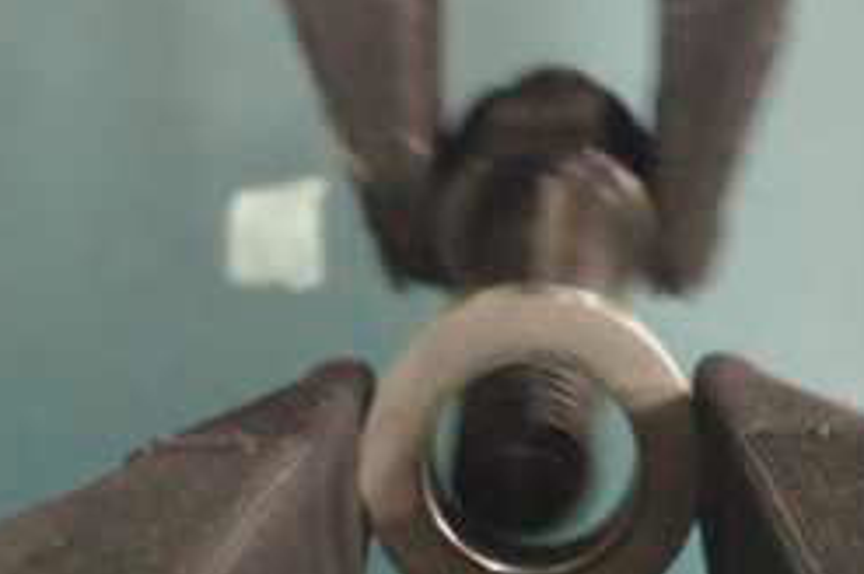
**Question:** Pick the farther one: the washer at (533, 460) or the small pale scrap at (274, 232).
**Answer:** The small pale scrap is farther.

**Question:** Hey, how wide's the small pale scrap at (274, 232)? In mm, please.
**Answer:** roughly 12 mm

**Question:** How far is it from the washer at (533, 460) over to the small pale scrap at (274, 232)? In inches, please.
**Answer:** approx 4.4 in

